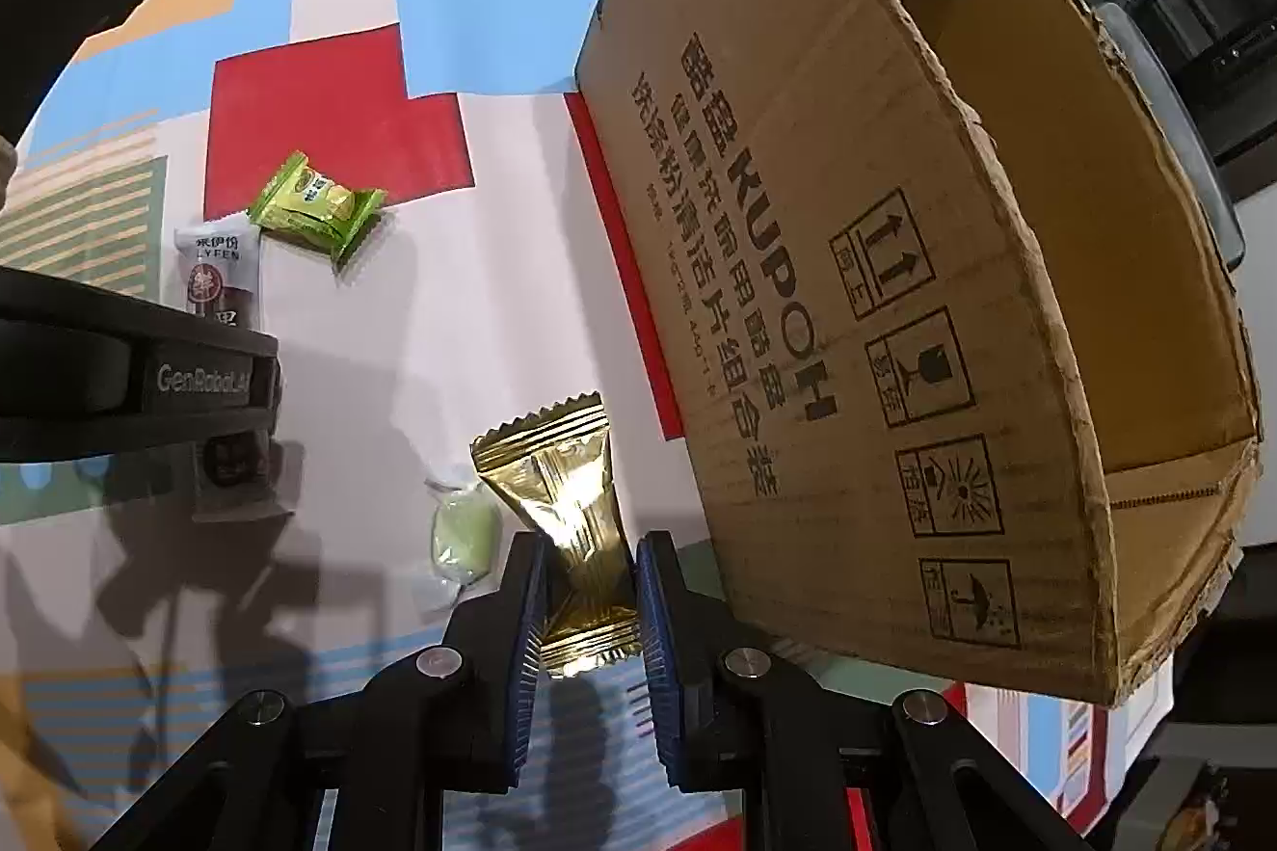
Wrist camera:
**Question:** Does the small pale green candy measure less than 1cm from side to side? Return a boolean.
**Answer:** false

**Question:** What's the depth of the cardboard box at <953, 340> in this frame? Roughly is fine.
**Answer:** approximately 8cm

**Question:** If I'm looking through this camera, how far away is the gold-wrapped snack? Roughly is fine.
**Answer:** approximately 12cm

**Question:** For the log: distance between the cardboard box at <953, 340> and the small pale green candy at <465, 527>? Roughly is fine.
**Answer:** approximately 14cm

